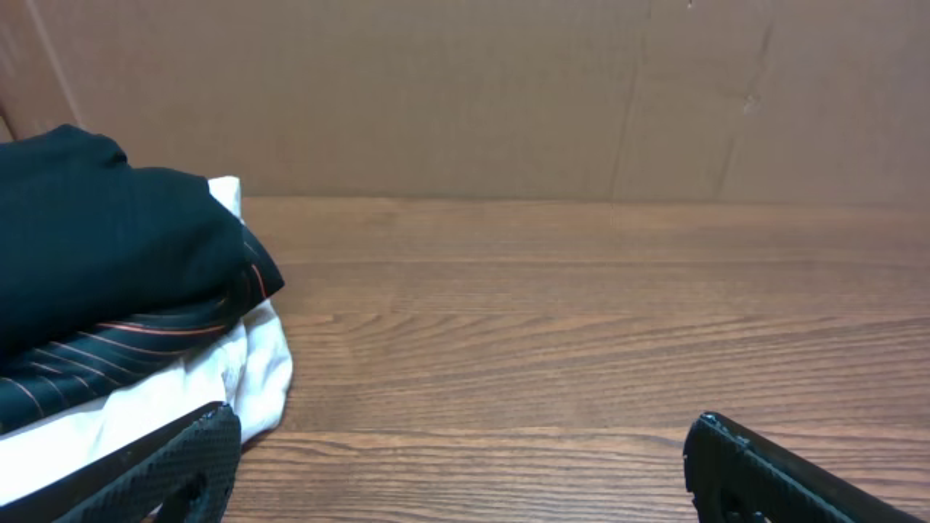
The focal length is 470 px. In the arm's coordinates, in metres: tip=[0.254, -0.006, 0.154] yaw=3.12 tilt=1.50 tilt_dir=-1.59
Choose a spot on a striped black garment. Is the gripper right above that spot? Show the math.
Striped black garment: at (69, 371)
Going straight down, the gripper lands: below the picture
Error right in the picture ≈ -0.182 m
Error up in the picture ≈ 0.097 m
Picture right, in the arm's axes = (cos(yaw), sin(yaw)) = (cos(3.12), sin(3.12)) = (-1.000, 0.022)
Picture up, in the arm's axes = (-sin(yaw), cos(yaw)) = (-0.022, -1.000)
Move = error right × picture right + error up × picture up = -0.182 × (-1.000, 0.022) + 0.097 × (-0.022, -1.000) = (0.180, -0.101) m
New position = tip + move = (0.254, -0.006) + (0.180, -0.101) = (0.434, -0.107) m
Length of the move = √(0.180² + (-0.101)²) = 0.206 m
Lined up (within 0.02 m)? 0.206 ≥ 0.02, so no
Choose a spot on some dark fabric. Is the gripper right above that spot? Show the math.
Dark fabric: at (121, 238)
Going straight down, the gripper lands: below the picture
Error right in the picture ≈ -0.175 m
Error up in the picture ≈ 0.148 m
Picture right, in the arm's axes = (cos(yaw), sin(yaw)) = (cos(3.12), sin(3.12)) = (-1.000, 0.022)
Picture up, in the arm's axes = (-sin(yaw), cos(yaw)) = (-0.022, -1.000)
Move = error right × picture right + error up × picture up = -0.175 × (-1.000, 0.022) + 0.148 × (-0.022, -1.000) = (0.172, -0.152) m
New position = tip + move = (0.254, -0.006) + (0.172, -0.152) = (0.426, -0.158) m
Length of the move = √(0.172² + (-0.152)²) = 0.230 m
Lined up (within 0.02 m)? 0.230 ≥ 0.02, so no
